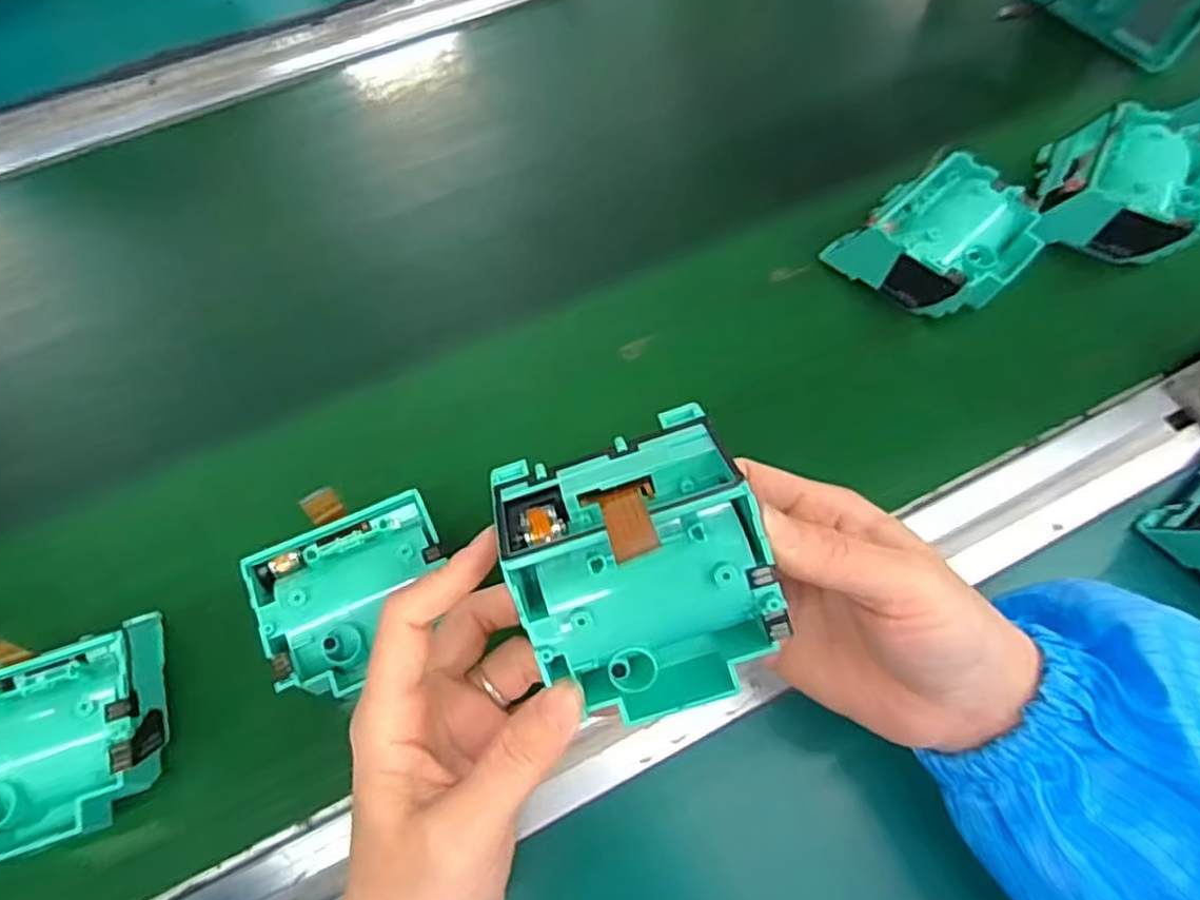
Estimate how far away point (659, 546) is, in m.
0.19
